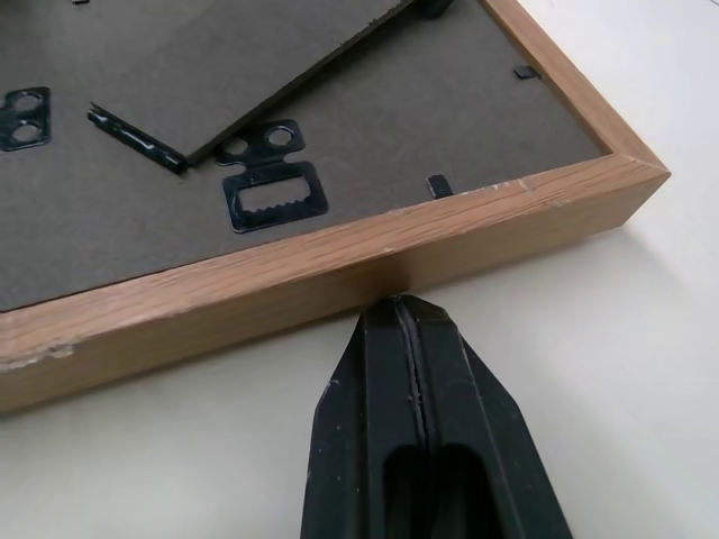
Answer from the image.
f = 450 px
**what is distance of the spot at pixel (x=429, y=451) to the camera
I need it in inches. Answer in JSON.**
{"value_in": 2.3}

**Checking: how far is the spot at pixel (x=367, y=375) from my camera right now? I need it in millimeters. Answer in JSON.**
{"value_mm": 66}

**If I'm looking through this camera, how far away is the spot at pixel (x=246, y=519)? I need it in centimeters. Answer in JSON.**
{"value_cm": 8.2}

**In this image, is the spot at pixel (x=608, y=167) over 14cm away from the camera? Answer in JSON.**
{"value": false}

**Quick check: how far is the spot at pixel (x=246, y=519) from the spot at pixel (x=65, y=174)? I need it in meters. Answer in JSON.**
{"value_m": 0.082}

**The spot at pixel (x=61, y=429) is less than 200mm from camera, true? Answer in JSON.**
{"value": true}

